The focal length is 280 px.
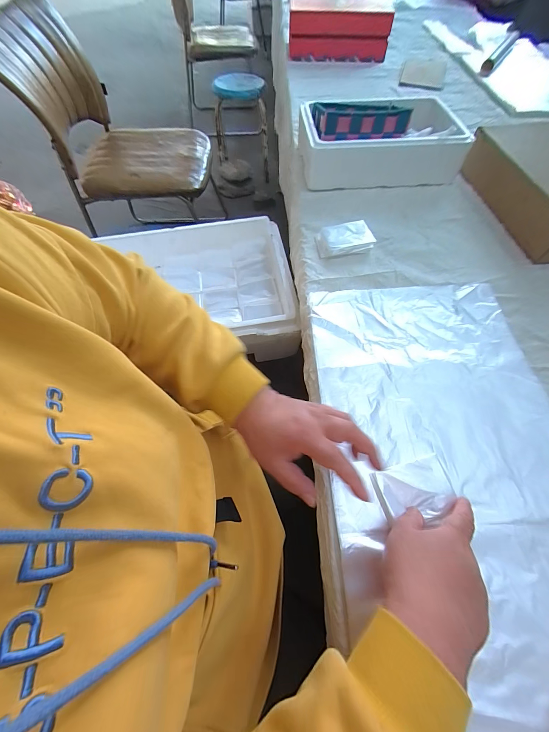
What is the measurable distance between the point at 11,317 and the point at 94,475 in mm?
99

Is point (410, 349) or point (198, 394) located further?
point (410, 349)

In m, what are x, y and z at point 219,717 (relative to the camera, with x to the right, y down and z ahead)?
(-0.050, 0.317, 0.255)

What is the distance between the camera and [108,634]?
147 millimetres

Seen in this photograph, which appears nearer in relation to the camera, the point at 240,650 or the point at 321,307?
the point at 240,650

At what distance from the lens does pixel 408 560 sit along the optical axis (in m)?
0.24

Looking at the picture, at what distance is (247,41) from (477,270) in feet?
5.92

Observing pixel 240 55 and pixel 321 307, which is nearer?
pixel 321 307

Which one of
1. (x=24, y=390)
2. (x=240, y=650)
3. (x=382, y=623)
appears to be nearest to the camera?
(x=24, y=390)

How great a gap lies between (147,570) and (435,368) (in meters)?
0.40

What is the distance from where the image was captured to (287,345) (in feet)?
1.88

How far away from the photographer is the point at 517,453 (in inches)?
13.68

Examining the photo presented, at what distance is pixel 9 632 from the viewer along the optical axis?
0.12 m

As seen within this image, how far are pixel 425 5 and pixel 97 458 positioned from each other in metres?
1.77

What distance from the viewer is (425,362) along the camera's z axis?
15.78 inches

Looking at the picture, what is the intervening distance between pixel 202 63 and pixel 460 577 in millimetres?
2265

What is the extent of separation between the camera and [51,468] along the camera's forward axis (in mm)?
145

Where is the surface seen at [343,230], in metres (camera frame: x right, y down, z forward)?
(0.125, -0.247, 0.514)

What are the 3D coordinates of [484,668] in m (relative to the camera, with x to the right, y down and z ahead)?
(0.190, 0.274, 0.256)

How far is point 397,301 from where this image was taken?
1.480 feet

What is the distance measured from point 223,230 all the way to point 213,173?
101.3 centimetres

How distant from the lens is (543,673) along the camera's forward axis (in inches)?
10.01

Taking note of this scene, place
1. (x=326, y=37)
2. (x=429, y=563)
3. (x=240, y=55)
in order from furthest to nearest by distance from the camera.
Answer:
(x=240, y=55), (x=326, y=37), (x=429, y=563)
